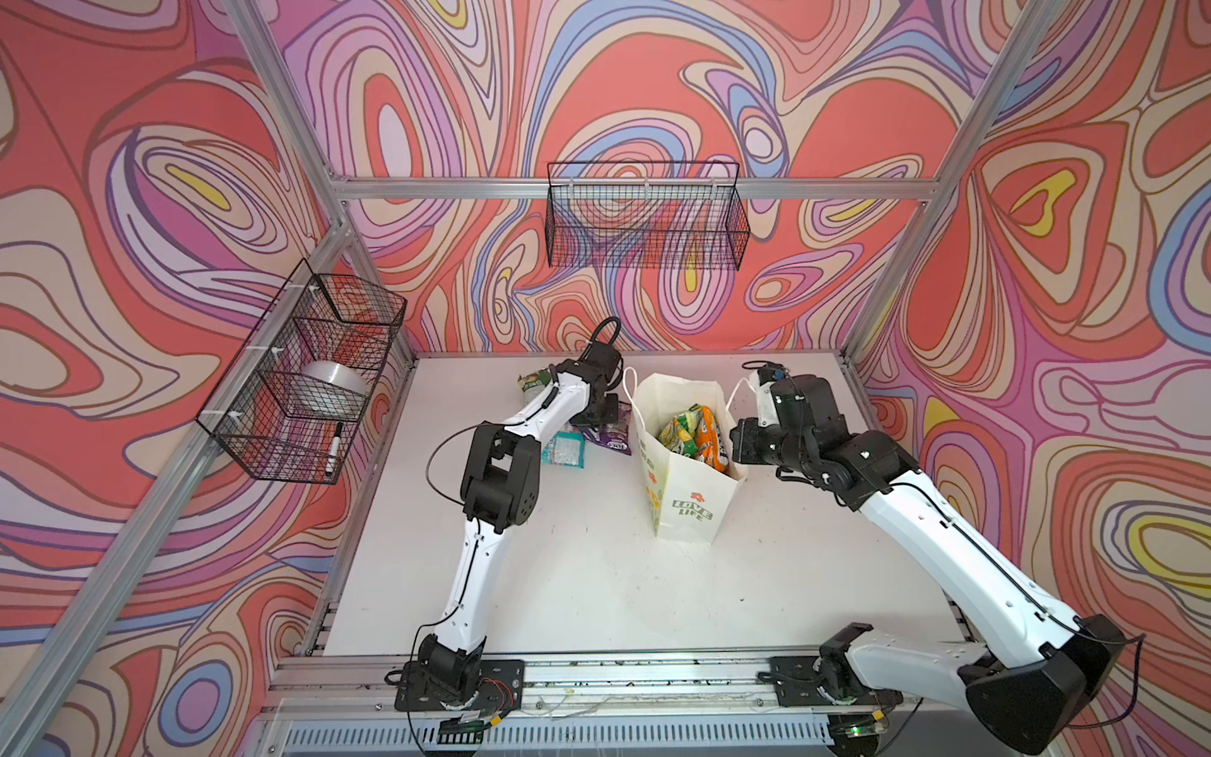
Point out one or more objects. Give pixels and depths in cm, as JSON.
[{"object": "silver tape roll", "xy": [337, 378], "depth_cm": 74.7}]
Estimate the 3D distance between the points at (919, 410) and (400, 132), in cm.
119.5
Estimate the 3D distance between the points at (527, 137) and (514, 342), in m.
0.514
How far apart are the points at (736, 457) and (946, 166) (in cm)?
75.5
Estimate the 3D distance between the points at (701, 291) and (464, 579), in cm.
83.9
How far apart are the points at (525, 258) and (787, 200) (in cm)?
58.5
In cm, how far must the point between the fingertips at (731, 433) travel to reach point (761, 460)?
10.5
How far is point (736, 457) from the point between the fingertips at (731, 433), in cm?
10.7
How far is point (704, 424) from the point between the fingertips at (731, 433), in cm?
11.0
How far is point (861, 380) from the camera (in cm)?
125.0
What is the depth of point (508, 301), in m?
1.156
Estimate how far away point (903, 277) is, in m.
1.070
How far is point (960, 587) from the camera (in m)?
0.409
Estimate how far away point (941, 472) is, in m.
0.941
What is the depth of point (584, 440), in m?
1.029
